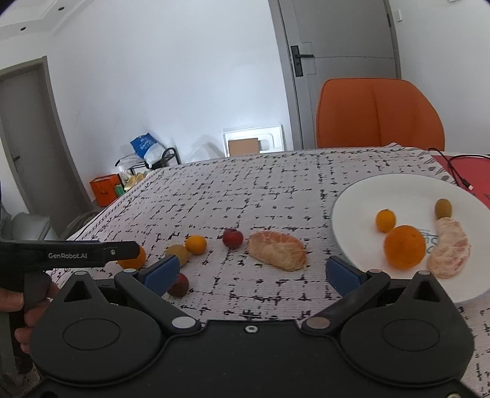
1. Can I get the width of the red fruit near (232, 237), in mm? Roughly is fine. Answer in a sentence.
It measures about 24 millimetres.
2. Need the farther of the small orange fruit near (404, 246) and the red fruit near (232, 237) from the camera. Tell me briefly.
Looks like the red fruit.
